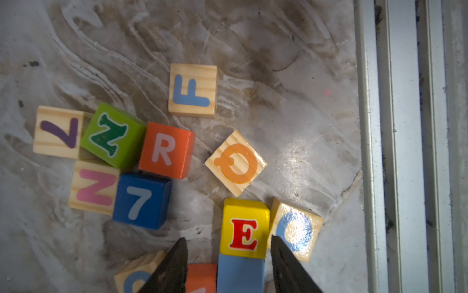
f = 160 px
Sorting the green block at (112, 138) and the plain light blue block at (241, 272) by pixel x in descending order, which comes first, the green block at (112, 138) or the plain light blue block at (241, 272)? the plain light blue block
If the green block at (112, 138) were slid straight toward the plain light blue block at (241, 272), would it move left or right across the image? right
